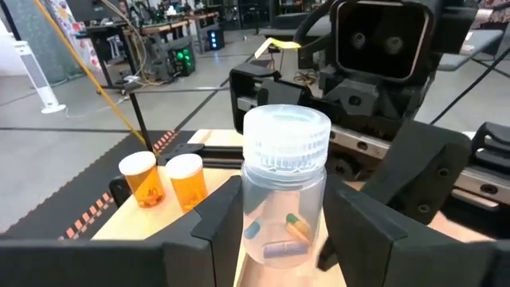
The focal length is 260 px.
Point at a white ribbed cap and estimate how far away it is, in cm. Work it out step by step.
Pixel: (288, 128)
Endpoints: (243, 136), (328, 143)
Span in the image = √((328 − 243)² + (143 − 136)²) = 85 px
Actual span ≈ 2.8 cm
Distance from the camera = focal length × actual span ÷ span in the image = 260 × 2.8 ÷ 85 = 8.6 cm
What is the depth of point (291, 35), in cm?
100.6
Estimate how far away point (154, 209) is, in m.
0.347
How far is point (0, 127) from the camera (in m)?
3.273
